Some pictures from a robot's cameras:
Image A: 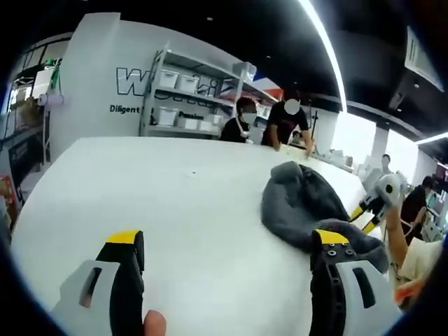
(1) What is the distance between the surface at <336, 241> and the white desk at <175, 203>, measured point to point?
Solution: 0.259 m.
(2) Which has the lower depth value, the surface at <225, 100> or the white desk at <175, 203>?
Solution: The white desk at <175, 203>.
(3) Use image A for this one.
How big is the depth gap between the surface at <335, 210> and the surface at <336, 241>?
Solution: 0.173 m.
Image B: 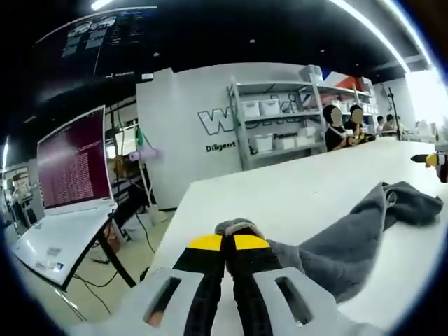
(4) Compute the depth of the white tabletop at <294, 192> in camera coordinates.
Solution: 0.467 m.
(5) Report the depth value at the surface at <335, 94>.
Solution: 2.584 m.
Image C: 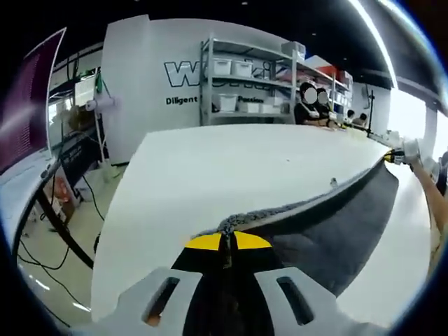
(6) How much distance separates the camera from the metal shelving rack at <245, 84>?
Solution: 2.440 m.
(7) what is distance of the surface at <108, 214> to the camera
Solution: 0.200 m.
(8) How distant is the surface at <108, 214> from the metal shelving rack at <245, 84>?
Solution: 2.828 m.
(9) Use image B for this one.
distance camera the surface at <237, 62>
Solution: 2.409 m.
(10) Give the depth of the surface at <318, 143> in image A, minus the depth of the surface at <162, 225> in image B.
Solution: 2.980 m.
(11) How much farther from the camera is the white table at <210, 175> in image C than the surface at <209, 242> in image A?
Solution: 0.147 m.
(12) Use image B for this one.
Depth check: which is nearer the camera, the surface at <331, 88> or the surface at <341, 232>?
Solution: The surface at <341, 232>.
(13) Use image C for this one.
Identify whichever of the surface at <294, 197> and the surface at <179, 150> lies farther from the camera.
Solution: The surface at <179, 150>.
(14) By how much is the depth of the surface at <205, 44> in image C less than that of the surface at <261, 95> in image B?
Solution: 0.804 m.
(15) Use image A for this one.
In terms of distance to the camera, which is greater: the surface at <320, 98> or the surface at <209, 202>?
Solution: The surface at <320, 98>.
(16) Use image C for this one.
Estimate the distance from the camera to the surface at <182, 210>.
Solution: 0.233 m.
